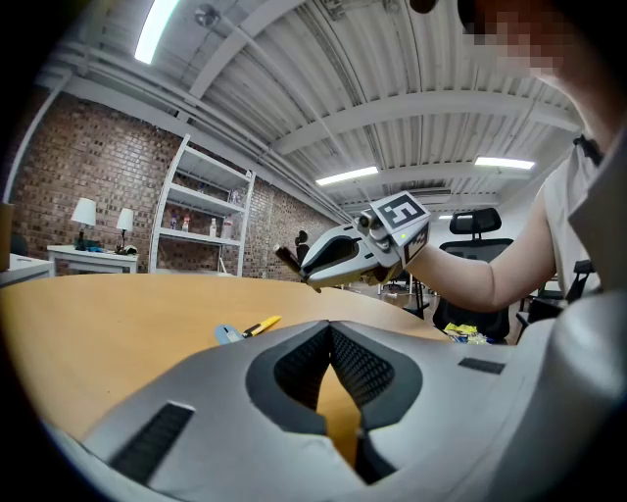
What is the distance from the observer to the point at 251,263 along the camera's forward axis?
94.08 inches

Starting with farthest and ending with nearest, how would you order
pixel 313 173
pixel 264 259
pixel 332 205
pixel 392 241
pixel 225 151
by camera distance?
pixel 332 205 → pixel 313 173 → pixel 264 259 → pixel 225 151 → pixel 392 241

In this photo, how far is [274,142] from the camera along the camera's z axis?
89.54 inches

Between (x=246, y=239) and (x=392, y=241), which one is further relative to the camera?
(x=246, y=239)

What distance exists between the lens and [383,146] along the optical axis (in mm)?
2327

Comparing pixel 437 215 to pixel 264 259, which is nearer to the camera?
pixel 264 259

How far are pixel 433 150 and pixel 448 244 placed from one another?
2.518m

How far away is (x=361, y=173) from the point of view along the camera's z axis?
91.48 inches

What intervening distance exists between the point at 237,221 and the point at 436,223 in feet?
17.843

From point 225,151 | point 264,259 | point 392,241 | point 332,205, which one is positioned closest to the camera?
point 392,241

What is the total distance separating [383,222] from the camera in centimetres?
19.7

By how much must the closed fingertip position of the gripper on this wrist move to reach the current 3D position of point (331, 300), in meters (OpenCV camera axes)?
(0.017, 0.115, 0.328)

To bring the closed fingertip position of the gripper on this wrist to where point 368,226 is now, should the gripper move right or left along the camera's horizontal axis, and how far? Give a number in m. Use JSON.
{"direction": "right", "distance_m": 0.060}

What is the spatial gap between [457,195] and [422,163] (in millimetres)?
2150

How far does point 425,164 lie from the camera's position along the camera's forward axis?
8.355 ft

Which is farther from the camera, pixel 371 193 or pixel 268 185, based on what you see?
pixel 371 193

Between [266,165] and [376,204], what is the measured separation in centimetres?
287.0

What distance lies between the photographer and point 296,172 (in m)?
2.632

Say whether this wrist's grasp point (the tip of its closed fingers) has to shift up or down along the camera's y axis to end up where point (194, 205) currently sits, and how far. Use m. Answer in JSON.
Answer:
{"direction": "up", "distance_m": 0.568}

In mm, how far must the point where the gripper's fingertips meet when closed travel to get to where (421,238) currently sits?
164

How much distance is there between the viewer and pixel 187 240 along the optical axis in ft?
4.972

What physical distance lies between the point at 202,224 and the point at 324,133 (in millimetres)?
2135

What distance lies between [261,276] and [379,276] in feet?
8.808

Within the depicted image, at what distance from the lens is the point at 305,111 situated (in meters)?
1.716

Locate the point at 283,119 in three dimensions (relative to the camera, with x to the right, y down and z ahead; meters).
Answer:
(-0.609, -1.940, 1.815)

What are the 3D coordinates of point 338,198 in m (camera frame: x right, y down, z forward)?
(0.483, -1.521, 4.616)

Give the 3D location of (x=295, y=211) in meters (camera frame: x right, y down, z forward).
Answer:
(-0.660, -0.818, 3.407)
